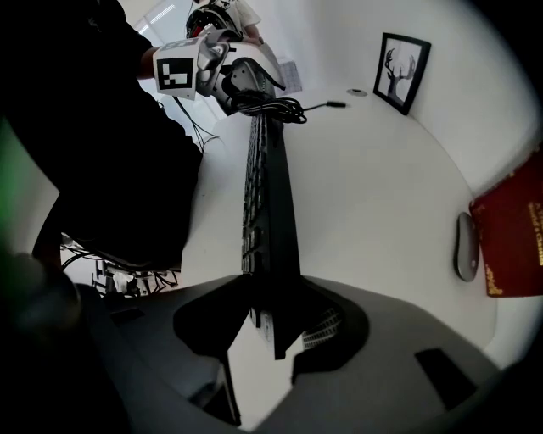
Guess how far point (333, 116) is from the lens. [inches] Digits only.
10.0
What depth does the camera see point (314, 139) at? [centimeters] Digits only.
24.0
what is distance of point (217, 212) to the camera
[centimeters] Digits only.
24.9
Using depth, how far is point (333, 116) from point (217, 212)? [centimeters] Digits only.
35.3
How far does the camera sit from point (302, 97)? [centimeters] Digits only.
34.0
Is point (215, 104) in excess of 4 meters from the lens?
No.
